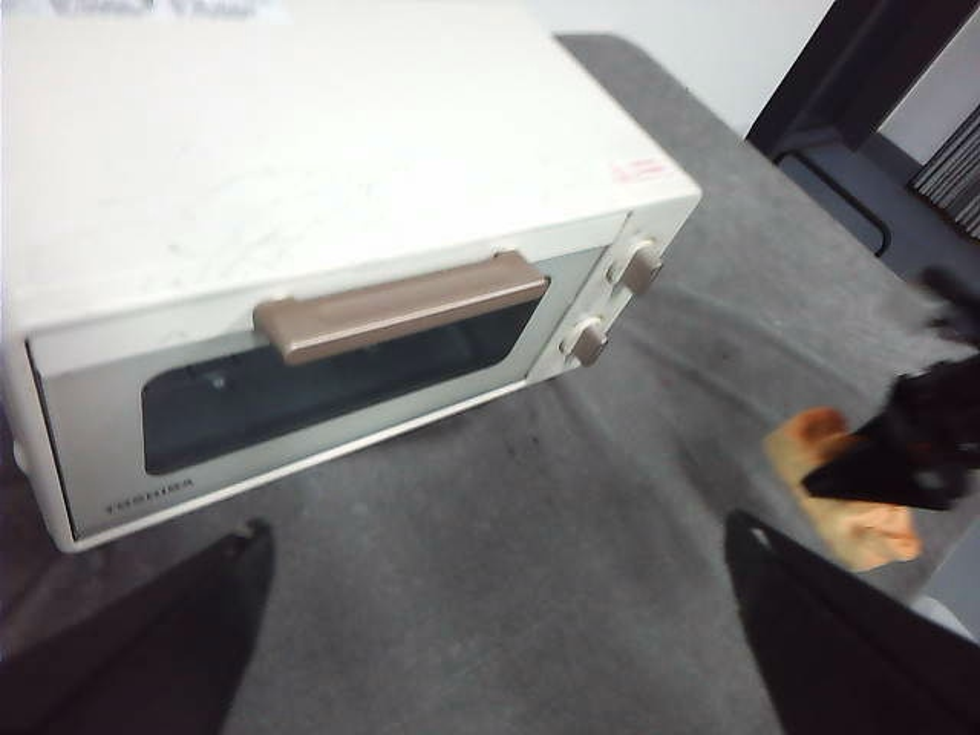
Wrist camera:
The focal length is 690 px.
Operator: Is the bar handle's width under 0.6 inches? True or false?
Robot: false
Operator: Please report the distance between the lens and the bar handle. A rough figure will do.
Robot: 12 inches
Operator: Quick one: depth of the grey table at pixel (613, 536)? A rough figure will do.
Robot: 19 inches
